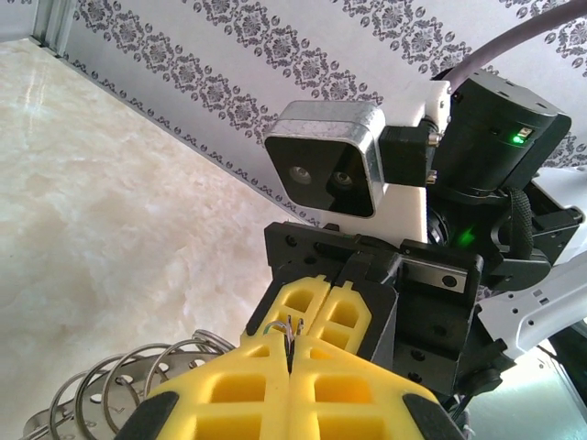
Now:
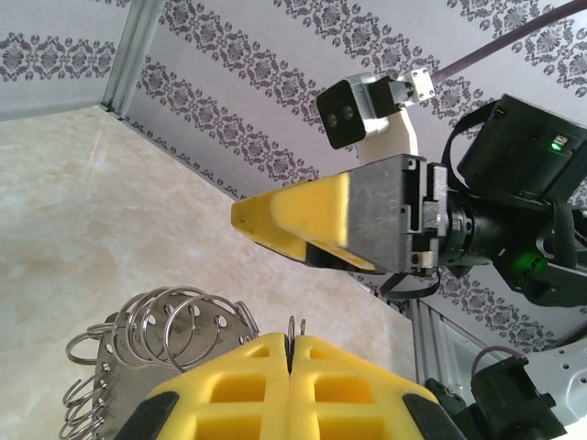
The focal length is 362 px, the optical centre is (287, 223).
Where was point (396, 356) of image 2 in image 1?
hidden
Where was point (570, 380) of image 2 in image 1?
[520, 324]
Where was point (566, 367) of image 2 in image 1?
[515, 311]
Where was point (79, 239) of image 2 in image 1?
[17, 195]
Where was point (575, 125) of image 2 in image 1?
moved
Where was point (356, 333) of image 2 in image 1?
hidden
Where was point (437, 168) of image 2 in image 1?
moved
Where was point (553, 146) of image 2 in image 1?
moved
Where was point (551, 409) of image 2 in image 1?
[503, 352]
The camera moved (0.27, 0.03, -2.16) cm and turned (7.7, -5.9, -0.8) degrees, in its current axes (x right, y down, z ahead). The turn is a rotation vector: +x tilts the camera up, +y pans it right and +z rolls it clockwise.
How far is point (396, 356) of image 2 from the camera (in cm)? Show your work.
Match in image 1: hidden, so can't triangulate
Depth by eye: about 55.9 cm
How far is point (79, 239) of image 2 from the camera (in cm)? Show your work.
Match in image 1: (17, 195)
Lens distortion: small
Without the rotation = (17, 195) rotated by (-7.7, 5.9, 0.8) degrees = (72, 241)
Disparity in x = 72 - 79 = -7 px, too small to triangulate
Depth by eye: about 41.3 cm
